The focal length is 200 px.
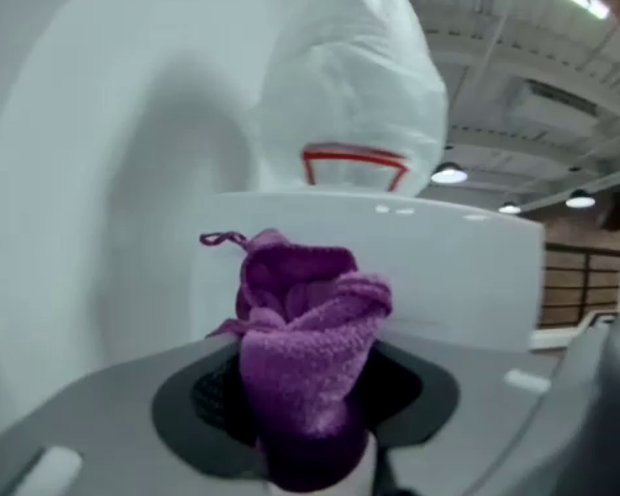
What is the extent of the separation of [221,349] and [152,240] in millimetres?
251

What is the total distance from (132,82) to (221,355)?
344 mm

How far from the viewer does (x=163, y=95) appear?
20.3 centimetres

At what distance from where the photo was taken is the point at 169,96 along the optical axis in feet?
0.694

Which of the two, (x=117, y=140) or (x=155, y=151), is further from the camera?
(x=155, y=151)

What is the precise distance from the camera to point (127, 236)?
0.198m

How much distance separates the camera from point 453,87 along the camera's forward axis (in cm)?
196.5

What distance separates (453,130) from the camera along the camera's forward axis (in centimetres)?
286.1

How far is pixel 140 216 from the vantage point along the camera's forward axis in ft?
0.697

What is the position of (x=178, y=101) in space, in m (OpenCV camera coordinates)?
(-0.211, -0.237, 0.230)

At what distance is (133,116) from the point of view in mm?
171

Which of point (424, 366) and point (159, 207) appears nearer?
point (424, 366)

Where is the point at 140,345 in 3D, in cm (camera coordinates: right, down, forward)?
(-24.5, 15.0, 21.8)

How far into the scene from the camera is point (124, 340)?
19.5cm

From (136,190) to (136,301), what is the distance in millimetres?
157

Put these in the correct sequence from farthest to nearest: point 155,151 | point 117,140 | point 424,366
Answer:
point 155,151, point 117,140, point 424,366

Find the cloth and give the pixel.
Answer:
(303, 344)

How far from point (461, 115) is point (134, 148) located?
4167 mm
